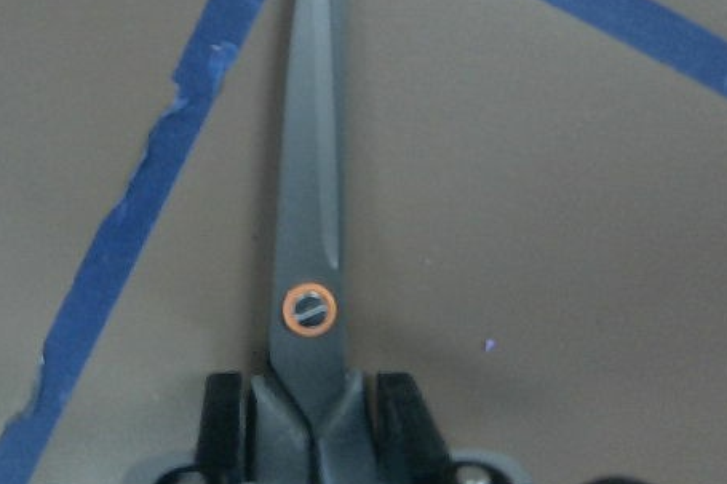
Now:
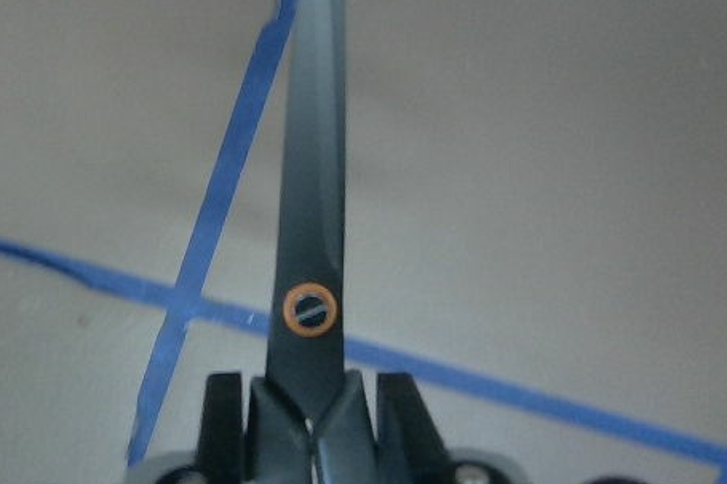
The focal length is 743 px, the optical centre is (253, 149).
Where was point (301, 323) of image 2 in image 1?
moved
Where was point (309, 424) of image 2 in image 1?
moved
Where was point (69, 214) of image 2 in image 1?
out of view
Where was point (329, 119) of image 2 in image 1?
moved
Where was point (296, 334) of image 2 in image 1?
moved
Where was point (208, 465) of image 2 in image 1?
on the gripper
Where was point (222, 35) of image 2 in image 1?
out of view
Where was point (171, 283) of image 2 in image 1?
out of view
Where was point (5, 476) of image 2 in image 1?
out of view
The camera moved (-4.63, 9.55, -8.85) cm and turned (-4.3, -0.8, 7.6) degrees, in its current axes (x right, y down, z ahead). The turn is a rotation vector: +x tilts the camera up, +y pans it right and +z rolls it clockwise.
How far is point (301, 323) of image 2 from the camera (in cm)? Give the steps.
Same point in image 1: it moved, so can't triangulate
Depth by eye ≈ 15.1 cm
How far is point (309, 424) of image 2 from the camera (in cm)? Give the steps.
Same point in image 1: it moved, so can't triangulate
Depth by eye ≈ 15.3 cm
